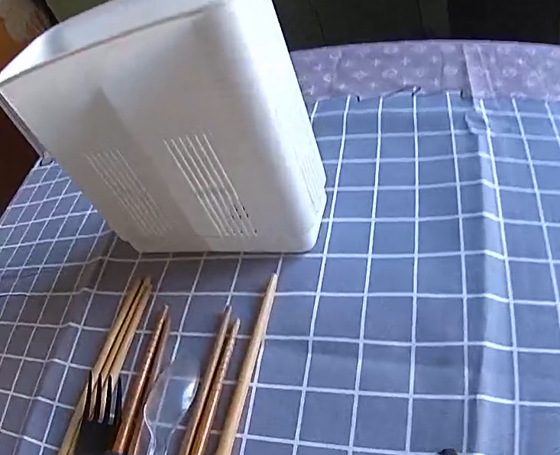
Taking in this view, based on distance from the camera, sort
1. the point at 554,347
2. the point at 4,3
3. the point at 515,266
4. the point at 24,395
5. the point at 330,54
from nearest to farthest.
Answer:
the point at 554,347
the point at 515,266
the point at 24,395
the point at 330,54
the point at 4,3

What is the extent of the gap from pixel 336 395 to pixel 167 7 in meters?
0.215

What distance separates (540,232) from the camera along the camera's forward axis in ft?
0.795

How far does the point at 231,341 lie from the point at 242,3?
0.553 ft

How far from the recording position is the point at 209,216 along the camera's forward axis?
0.265 m

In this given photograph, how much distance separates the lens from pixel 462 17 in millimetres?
1364

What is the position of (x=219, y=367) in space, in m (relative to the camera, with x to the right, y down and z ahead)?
(-0.032, 0.073, 0.237)

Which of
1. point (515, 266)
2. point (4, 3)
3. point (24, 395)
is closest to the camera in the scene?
point (515, 266)

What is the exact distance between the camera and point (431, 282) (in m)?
0.239

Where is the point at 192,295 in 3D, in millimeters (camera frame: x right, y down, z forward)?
(-53, 41, 280)

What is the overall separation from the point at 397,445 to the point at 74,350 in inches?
8.29

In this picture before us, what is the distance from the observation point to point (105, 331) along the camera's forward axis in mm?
283

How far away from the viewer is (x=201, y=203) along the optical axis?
0.843 feet

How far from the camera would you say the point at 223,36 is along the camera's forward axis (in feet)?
0.565

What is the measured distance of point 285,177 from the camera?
232 millimetres

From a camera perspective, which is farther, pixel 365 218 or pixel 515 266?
pixel 365 218

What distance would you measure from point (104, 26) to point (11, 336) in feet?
0.767

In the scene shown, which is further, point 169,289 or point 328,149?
point 328,149

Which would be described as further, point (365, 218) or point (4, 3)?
point (4, 3)

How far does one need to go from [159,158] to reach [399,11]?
1789 millimetres

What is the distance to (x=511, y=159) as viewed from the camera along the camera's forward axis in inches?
11.22

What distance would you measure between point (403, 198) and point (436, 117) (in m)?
0.087

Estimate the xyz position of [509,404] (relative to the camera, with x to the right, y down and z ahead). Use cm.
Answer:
(10.5, 7.5, 18.5)
